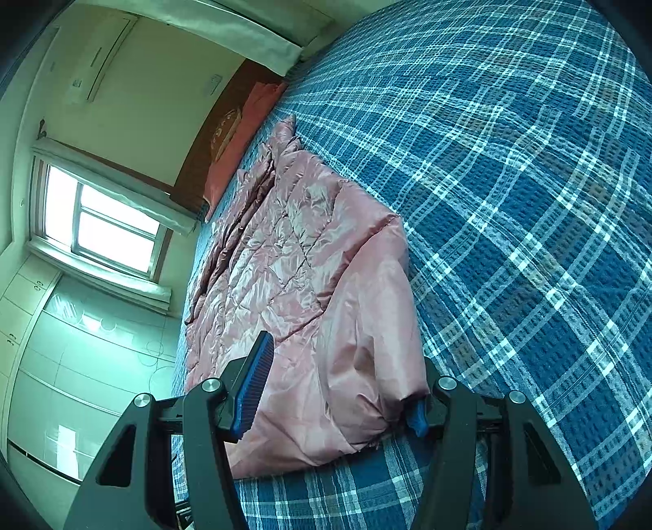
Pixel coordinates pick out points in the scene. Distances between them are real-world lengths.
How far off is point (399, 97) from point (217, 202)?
4.903 feet

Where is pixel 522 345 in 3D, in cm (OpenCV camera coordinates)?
(8.1, 3.0, 8.0)

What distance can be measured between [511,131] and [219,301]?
455 mm

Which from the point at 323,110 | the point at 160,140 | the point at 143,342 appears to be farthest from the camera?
the point at 143,342

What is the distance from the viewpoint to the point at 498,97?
111 millimetres

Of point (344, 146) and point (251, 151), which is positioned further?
point (251, 151)

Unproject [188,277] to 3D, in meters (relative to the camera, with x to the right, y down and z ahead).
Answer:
(-1.496, 0.032, 2.369)

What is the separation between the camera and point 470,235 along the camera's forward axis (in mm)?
117

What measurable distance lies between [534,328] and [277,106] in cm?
129.1

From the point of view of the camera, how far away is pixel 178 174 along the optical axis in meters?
1.77

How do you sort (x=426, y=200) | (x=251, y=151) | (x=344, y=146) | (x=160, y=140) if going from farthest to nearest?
1. (x=160, y=140)
2. (x=251, y=151)
3. (x=344, y=146)
4. (x=426, y=200)

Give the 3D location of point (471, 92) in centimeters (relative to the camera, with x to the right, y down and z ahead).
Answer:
(10.9, -14.1, 13.2)

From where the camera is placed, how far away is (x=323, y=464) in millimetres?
130

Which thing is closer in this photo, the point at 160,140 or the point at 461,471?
the point at 461,471

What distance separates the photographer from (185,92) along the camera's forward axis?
1.37 metres

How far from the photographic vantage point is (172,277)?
7.605 feet

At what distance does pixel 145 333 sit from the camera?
85.06 inches

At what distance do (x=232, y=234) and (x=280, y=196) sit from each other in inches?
7.61

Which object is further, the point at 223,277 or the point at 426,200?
the point at 223,277

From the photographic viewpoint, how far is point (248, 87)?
143.1 cm

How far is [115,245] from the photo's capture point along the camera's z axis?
2.02m

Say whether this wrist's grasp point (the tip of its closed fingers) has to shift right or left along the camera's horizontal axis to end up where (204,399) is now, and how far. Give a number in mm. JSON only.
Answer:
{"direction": "left", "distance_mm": 39}

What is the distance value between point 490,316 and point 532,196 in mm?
64

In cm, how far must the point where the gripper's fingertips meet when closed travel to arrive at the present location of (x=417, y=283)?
5.9

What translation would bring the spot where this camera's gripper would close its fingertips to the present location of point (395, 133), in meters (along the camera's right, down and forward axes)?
(0.058, -0.164, 0.066)

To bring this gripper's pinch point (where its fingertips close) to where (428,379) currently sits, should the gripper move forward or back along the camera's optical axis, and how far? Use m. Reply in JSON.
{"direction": "back", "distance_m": 0.055}

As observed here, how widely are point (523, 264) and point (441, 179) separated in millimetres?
79
